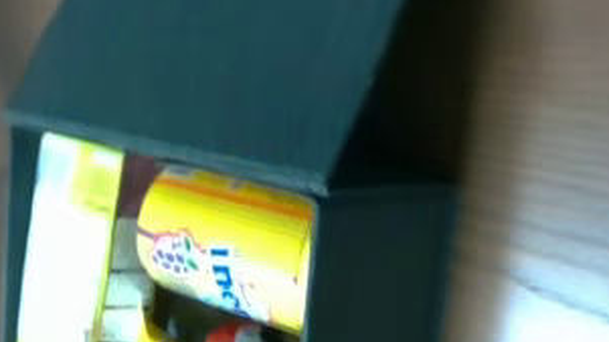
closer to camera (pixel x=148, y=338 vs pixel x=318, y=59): pixel x=318, y=59
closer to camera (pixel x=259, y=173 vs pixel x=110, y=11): pixel x=259, y=173
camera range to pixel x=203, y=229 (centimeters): 23.5
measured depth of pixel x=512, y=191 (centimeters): 22.9
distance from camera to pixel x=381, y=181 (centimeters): 21.6
